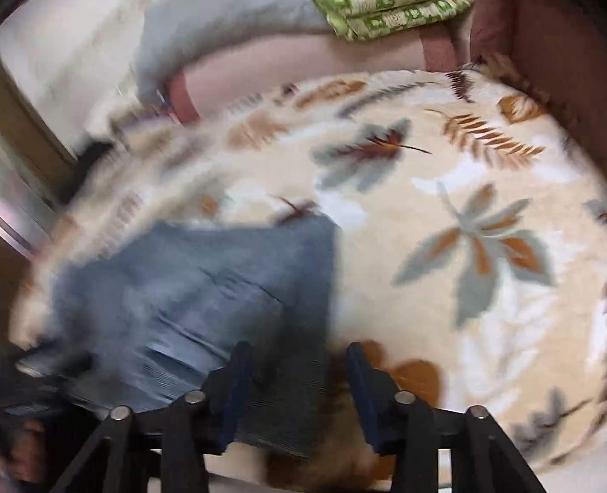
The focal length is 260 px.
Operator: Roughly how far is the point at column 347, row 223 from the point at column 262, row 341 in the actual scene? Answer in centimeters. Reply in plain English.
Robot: Best guess: 13.7 centimeters.
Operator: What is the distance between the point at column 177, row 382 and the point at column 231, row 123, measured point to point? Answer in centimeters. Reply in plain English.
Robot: Close to 51.5 centimeters.
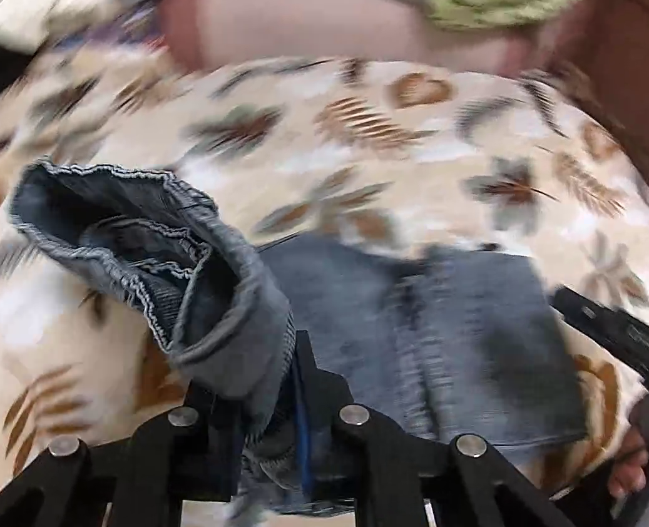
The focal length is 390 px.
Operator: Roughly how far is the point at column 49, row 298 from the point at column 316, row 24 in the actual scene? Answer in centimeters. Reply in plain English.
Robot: Best guess: 63.9 centimeters.
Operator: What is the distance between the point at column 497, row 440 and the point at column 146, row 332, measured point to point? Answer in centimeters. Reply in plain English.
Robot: Close to 31.1 centimeters.
